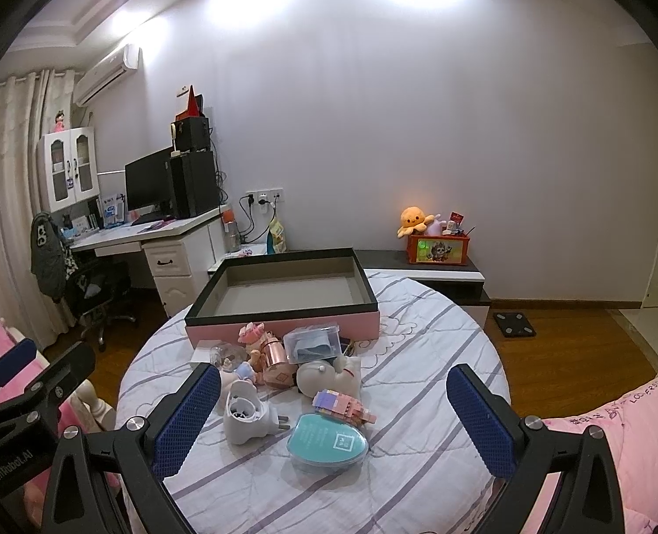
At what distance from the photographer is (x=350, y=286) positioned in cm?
52.9

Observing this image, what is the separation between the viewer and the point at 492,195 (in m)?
1.379

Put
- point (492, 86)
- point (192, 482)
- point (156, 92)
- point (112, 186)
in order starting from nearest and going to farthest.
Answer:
point (192, 482) < point (492, 86) < point (156, 92) < point (112, 186)

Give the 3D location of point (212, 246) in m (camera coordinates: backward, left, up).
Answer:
(-1.469, 0.672, 0.126)

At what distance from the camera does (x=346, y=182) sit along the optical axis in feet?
4.950

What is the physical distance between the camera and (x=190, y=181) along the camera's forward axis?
1.308m

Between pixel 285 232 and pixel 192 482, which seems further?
pixel 285 232

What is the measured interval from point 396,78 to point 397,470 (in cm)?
165.7

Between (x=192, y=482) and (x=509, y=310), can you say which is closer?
(x=192, y=482)

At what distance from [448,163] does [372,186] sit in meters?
0.472

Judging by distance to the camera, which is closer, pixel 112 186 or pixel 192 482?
pixel 192 482

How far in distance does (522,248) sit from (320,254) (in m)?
1.561

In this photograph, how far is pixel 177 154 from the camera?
1.231 metres

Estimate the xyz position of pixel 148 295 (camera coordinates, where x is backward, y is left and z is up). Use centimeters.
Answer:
(-206.2, 164.0, -22.0)

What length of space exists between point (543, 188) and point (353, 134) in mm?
1252

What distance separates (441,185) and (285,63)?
3.860 feet

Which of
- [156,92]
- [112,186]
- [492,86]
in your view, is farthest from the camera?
[112,186]

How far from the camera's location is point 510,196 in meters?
1.353

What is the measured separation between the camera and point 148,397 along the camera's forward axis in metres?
0.267

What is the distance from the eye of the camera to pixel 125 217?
177.4cm

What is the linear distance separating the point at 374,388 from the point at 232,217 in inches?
59.20

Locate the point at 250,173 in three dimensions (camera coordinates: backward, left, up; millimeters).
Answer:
(-1561, 486, 587)

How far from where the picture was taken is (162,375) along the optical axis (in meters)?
0.309
